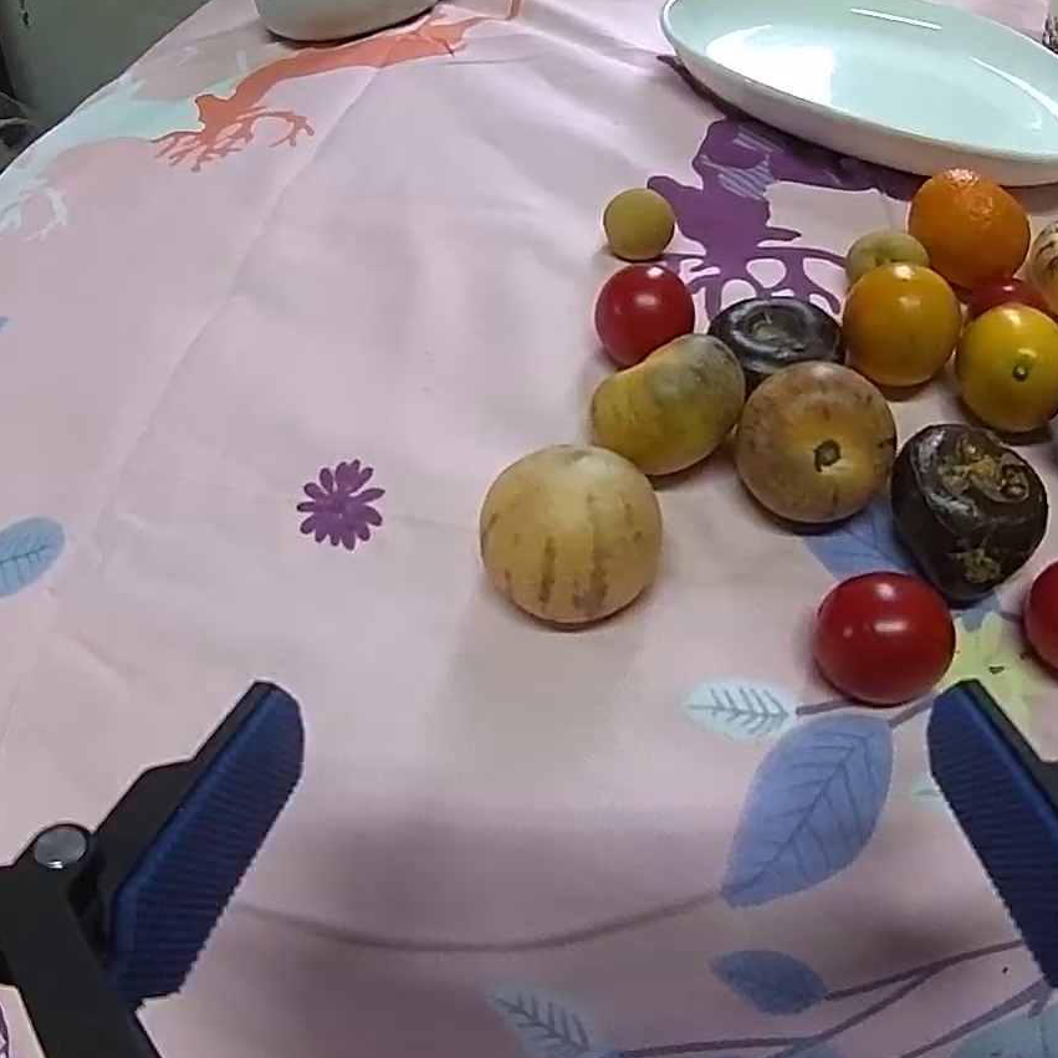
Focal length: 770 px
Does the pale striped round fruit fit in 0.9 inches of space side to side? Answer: no
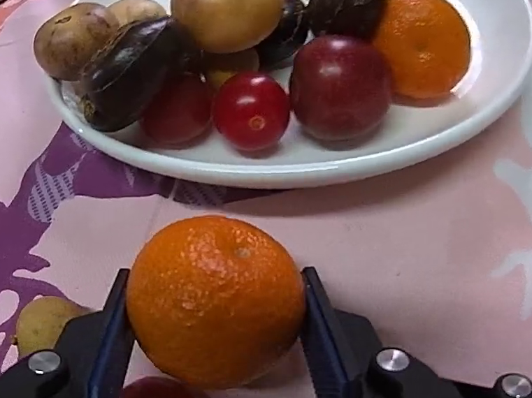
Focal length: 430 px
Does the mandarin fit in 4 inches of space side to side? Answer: yes
